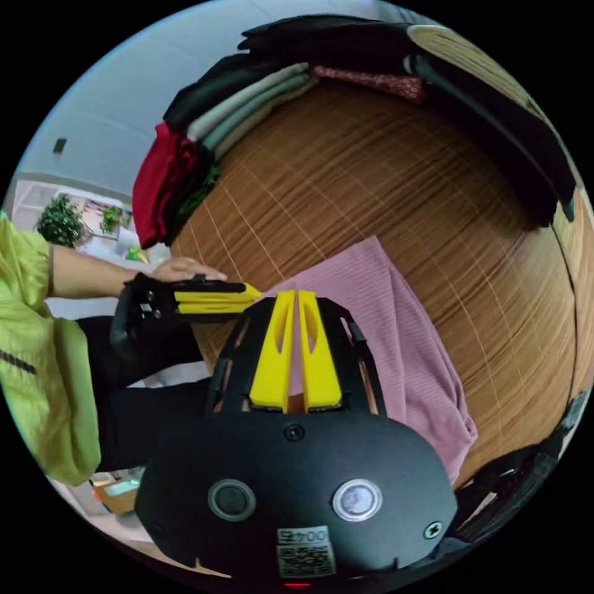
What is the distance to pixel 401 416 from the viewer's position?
0.192 metres

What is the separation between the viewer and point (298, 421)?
1.88 inches

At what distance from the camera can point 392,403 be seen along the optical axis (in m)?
0.198

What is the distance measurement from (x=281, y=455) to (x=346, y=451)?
0.063ft

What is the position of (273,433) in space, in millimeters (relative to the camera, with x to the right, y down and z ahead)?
(-8, 41, 44)

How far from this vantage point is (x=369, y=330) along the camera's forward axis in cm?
20.8

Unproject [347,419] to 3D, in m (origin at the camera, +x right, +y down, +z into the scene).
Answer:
(0.016, 0.038, 0.047)

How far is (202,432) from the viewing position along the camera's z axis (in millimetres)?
42

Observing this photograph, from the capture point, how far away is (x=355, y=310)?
21.5 centimetres

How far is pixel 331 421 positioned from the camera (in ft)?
0.155

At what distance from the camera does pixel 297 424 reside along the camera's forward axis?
1.86 inches

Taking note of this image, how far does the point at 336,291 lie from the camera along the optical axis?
0.748 feet

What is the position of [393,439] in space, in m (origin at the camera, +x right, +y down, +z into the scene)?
(0.031, 0.044, 0.040)
